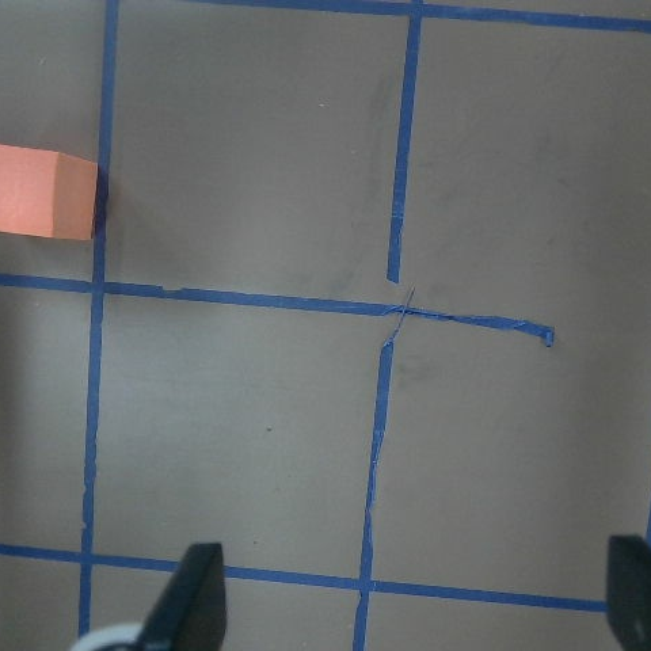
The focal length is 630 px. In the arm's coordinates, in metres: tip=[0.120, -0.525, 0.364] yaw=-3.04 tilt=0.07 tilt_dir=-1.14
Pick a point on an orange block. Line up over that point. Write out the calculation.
Orange block: pixel (38, 193)
Spot straight below the gripper: (394, 381)
Offset right in the image ≈ -0.257 m
Offset up in the image ≈ 0.150 m
Image right, in the arm's axes = (cos(yaw), sin(yaw)) = (cos(-3.04), sin(-3.04)) = (-0.995, -0.101)
Image up, in the arm's axes = (-sin(yaw), cos(yaw)) = (0.101, -0.995)
Move = offset right × image right + offset up × image up = -0.257 × (-0.995, -0.101) + 0.150 × (0.101, -0.995) = (0.271, -0.123) m
Goal = tip + move = (0.120, -0.525) + (0.271, -0.123) = (0.391, -0.648) m
Length of the move = √(0.271² + (-0.123)²) = 0.298 m
Lined up before the move (within 0.02 m)? 0.298 ≥ 0.02, so no
